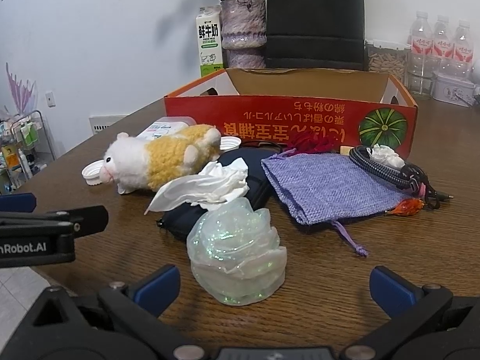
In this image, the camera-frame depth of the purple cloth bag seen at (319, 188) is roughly 0.253 m.
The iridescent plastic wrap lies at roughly 0.159 m from the camera.
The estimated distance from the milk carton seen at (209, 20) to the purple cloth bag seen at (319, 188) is 0.755 m.
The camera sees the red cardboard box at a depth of 0.326 m.
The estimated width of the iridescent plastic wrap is 0.058 m.
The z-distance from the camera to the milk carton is 0.741 m.
